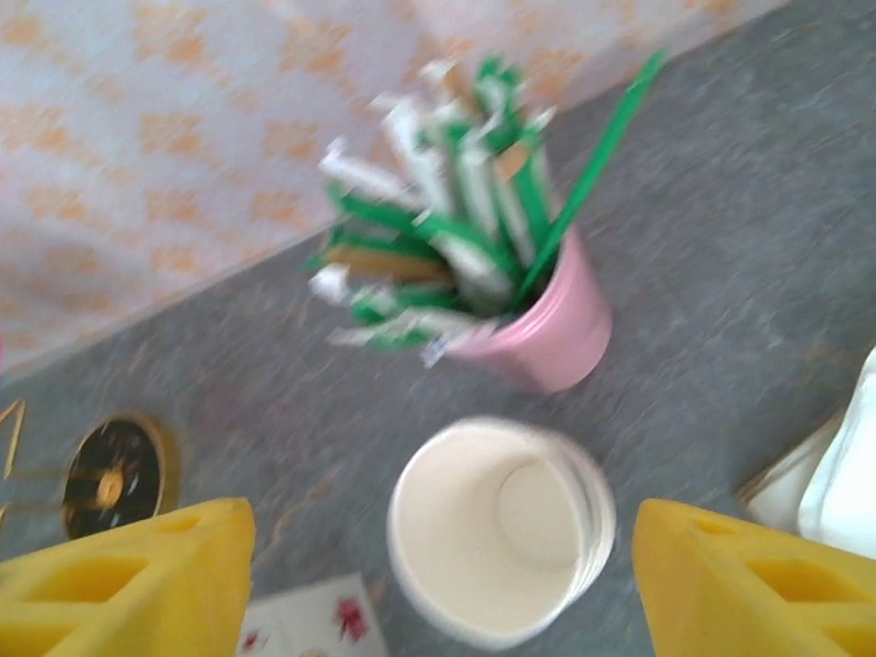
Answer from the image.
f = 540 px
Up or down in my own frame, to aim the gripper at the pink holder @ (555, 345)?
Go down.
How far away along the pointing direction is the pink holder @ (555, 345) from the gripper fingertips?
211 mm more.
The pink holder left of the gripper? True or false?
False
